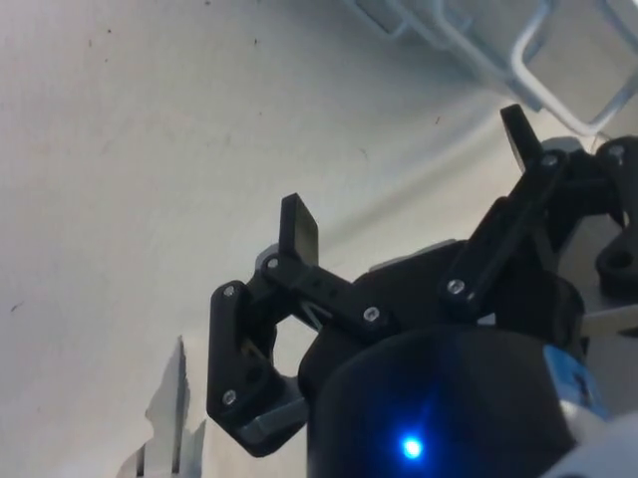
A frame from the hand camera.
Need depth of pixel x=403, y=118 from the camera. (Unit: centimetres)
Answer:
Looks like 56.8 cm.
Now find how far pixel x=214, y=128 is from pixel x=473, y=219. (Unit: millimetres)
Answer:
Somewhere around 293 mm.
